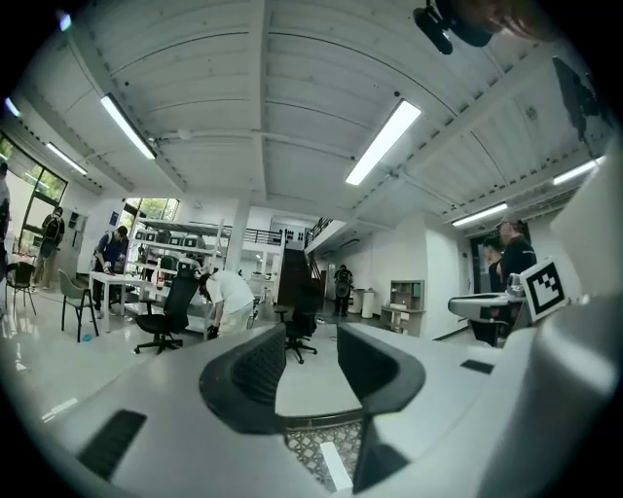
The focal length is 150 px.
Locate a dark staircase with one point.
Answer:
[292, 277]

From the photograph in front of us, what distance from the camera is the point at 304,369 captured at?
5.244 ft

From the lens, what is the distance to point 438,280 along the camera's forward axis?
8.118 feet

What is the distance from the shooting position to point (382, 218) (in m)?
3.381

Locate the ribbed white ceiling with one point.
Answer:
[263,97]

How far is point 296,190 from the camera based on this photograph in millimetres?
2808

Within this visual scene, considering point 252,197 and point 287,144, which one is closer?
point 287,144

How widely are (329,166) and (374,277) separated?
3292 mm

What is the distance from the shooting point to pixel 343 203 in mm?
3139

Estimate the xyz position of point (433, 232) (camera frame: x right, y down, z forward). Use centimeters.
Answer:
(275.5, -42.7, 267.1)

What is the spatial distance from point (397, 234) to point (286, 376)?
3.727m

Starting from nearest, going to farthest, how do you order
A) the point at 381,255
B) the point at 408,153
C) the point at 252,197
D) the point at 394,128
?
the point at 394,128, the point at 408,153, the point at 252,197, the point at 381,255

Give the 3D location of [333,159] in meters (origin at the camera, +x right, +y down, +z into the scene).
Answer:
(0.357, -1.361, 1.921)

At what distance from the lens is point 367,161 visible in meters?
1.416

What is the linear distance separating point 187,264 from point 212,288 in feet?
4.050

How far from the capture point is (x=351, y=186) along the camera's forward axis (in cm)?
249.0

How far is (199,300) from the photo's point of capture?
2.034 m

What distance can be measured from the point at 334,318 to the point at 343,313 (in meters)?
0.640

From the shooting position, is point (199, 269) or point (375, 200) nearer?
point (199, 269)
